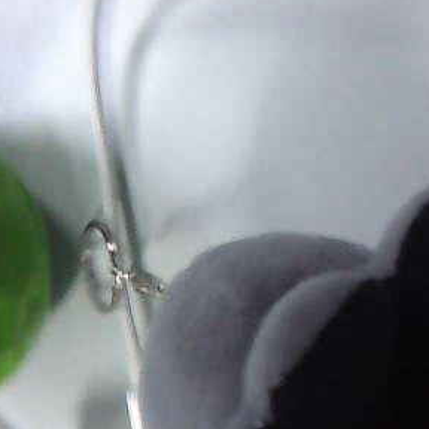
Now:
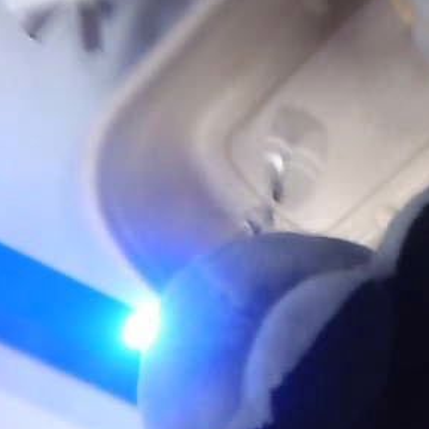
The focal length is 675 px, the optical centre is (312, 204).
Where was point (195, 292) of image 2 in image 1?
moved
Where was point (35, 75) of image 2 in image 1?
out of view
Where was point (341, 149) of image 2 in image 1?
out of view
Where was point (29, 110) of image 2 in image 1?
out of view
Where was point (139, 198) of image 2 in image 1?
out of view
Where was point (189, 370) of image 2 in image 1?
moved
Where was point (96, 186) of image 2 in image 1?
out of view
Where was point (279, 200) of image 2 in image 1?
out of view
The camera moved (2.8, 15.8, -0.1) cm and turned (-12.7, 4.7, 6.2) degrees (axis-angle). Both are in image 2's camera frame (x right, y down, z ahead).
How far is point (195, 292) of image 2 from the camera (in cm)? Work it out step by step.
Same point in image 1: it moved, so can't triangulate
Depth ≈ 10.9 cm
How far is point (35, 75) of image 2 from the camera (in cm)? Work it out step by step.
Same point in image 1: out of view, so can't triangulate
Depth ≈ 23.6 cm
